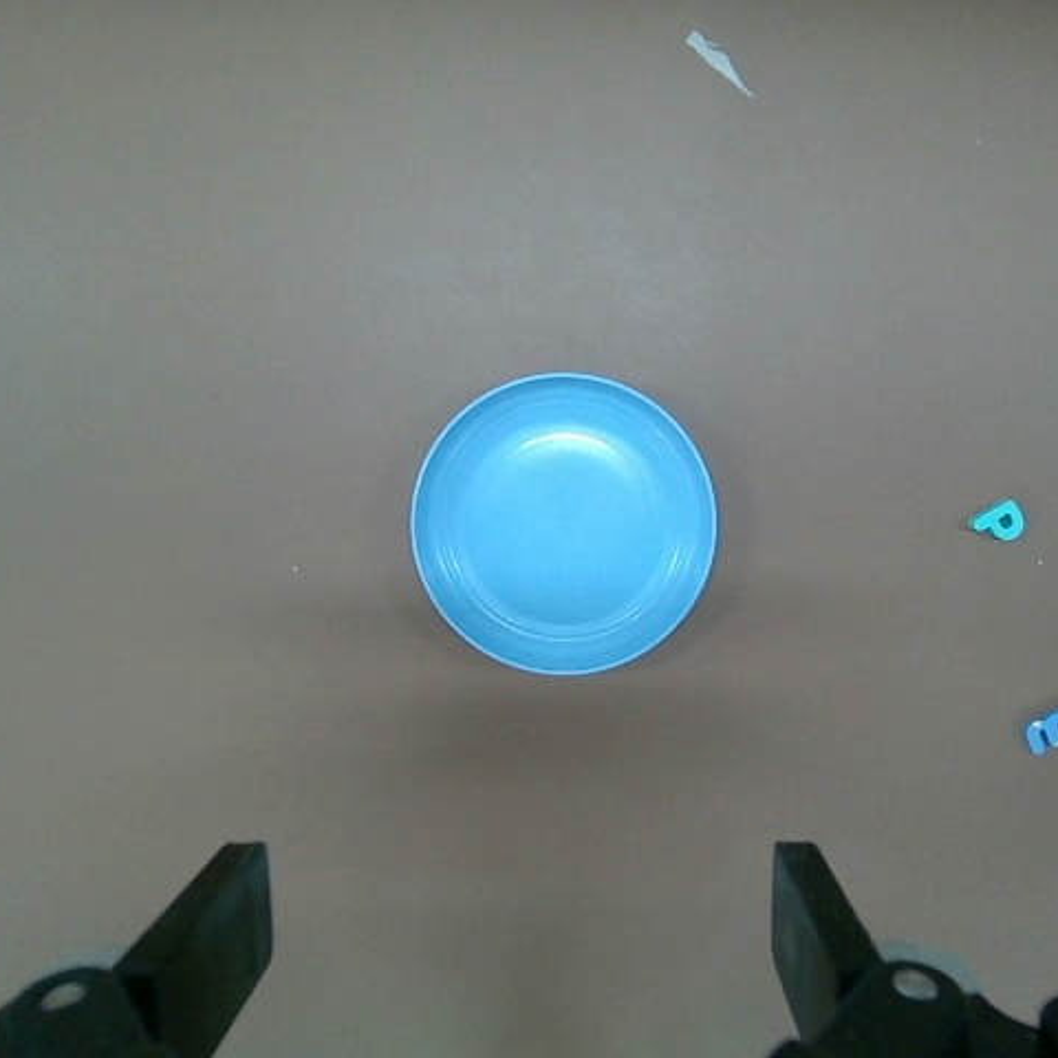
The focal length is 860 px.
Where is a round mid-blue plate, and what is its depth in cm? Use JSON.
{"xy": [563, 519], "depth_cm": 57.1}
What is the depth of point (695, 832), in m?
0.608
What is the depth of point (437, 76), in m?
0.535
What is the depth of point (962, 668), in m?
0.593
